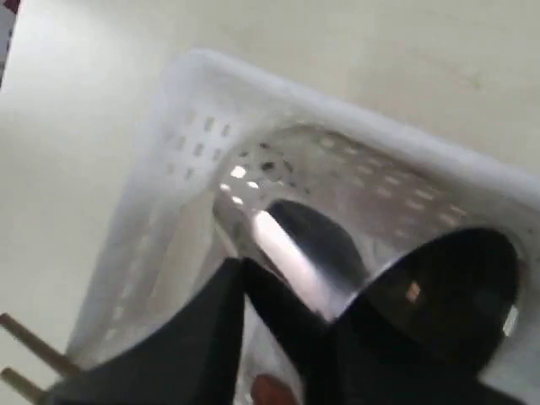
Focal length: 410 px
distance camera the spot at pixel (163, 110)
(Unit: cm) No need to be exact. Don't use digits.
twenty-seven centimetres
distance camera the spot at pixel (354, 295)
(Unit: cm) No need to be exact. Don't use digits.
nine centimetres
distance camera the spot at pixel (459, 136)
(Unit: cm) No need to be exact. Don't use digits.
fifteen centimetres
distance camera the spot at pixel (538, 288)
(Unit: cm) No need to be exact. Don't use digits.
thirteen centimetres
